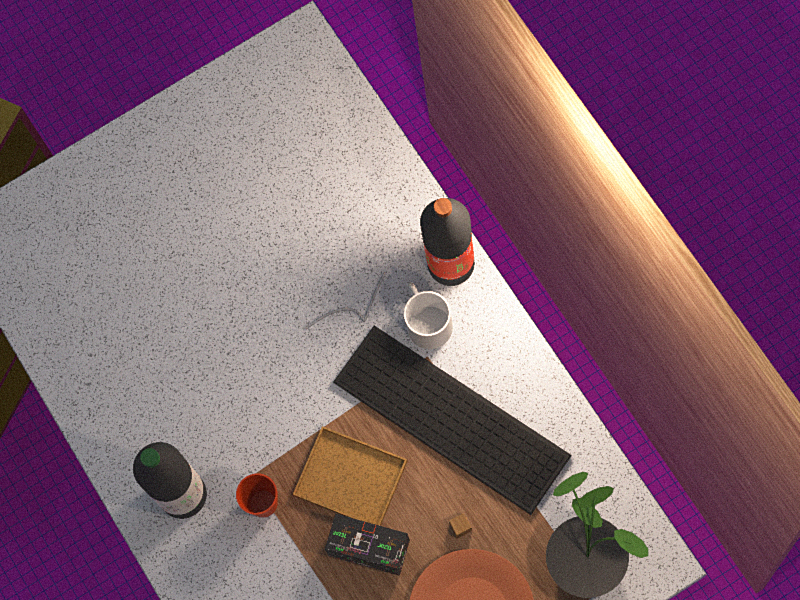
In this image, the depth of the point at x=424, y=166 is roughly 3.65 m.
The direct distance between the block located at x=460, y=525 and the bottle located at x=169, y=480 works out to 0.53 m.
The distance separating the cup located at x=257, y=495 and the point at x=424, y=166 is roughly 0.70 m.
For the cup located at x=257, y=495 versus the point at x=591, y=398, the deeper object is the point at x=591, y=398.
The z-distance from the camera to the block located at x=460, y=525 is 3.41 m.
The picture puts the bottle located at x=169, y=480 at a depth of 3.25 m.
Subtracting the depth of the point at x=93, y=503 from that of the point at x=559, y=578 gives -1.19 m.
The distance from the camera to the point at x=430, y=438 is 3.48 m.
